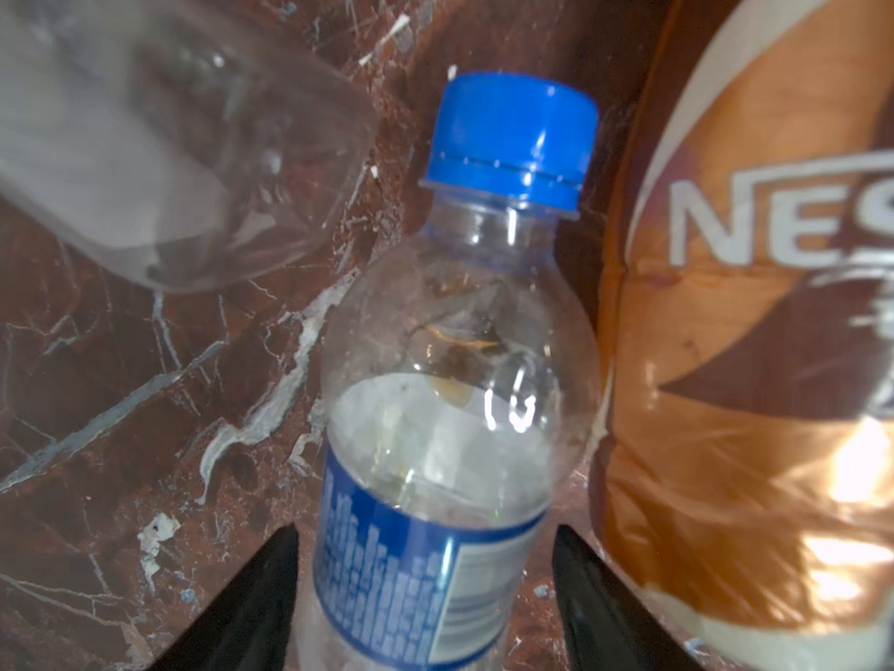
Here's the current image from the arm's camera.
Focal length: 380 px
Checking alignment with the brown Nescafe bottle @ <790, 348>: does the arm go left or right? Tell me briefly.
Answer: Right.
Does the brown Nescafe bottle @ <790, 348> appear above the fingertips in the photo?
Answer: Yes.
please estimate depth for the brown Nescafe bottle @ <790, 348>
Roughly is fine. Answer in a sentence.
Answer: I'd estimate 5 cm.
